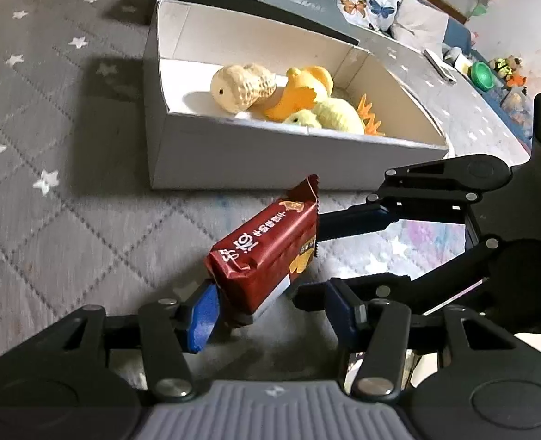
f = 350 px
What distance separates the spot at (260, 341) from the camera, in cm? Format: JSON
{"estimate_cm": 19.5}

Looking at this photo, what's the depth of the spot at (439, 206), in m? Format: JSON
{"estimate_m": 0.191}

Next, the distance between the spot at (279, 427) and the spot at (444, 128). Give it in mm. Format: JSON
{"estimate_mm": 599}

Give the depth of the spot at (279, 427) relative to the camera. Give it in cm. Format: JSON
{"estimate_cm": 5.2}

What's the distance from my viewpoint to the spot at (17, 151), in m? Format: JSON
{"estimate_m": 0.199}

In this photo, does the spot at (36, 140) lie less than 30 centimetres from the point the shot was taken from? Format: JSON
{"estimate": true}

